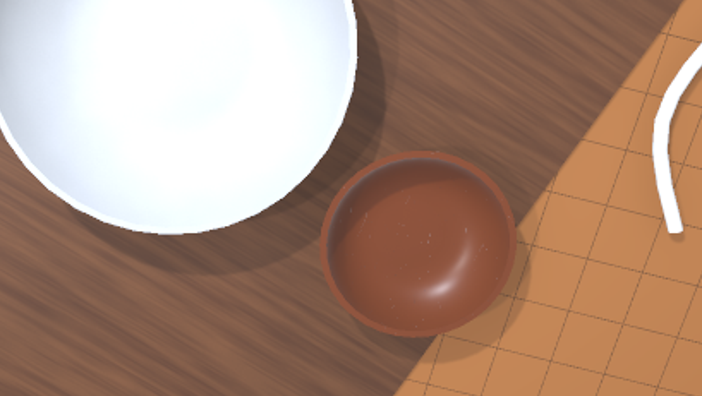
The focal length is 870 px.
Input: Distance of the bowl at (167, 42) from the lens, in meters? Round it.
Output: About 0.37 m.
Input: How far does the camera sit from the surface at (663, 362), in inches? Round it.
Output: About 17 in.
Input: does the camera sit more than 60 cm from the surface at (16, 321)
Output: Nope.
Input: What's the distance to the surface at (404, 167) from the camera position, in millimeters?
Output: About 391 mm.
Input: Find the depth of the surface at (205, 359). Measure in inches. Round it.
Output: About 16 in.
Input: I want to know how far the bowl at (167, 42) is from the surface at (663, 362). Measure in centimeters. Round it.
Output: About 28 cm.
